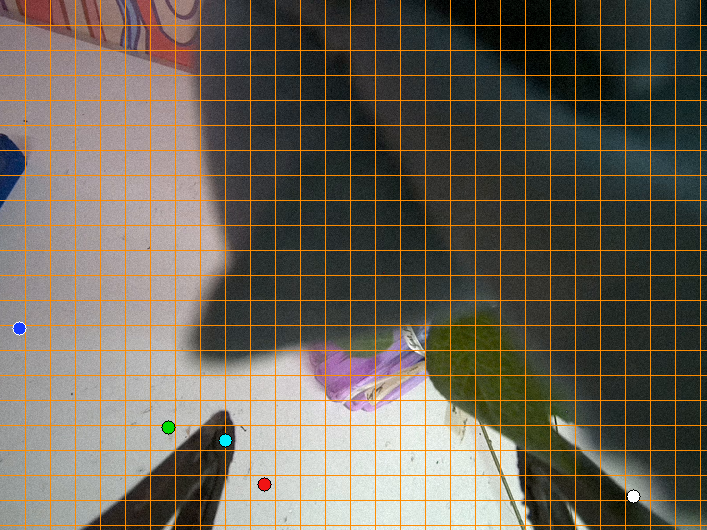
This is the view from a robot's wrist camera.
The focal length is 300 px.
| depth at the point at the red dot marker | 258 mm |
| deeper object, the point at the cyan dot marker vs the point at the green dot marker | the point at the green dot marker |
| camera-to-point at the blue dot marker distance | 246 mm |
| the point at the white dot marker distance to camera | 58 mm |
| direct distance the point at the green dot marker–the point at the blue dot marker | 134 mm |
